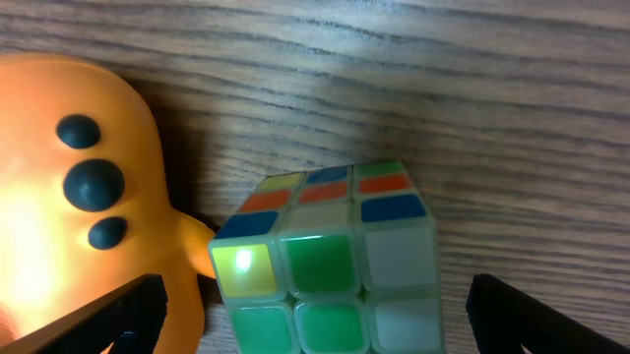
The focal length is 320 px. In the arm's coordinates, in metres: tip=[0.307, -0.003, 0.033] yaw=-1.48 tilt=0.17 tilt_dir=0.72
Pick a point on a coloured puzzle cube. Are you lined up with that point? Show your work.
Coloured puzzle cube: at (325, 254)
Going straight down, the gripper lands at: (311, 292)
Error right in the image ~ 0.005 m
Error up in the image ~ 0.022 m
Image right, in the arm's axes = (cos(yaw), sin(yaw)) = (cos(-1.48), sin(-1.48)) = (0.091, -0.996)
Image up, in the arm's axes = (-sin(yaw), cos(yaw)) = (0.996, 0.091)
Move = error right * image right + error up * image up = 0.005 * (0.091, -0.996) + 0.022 * (0.996, 0.091) = (0.022, -0.003) m
Goal = tip + move = (0.307, -0.003) + (0.022, -0.003) = (0.329, -0.006) m
Length of the move = sqrt(0.022**2 + (-0.003)**2) = 0.022 m
Lined up (within 0.02 m)? 0.022 >= 0.02, so no
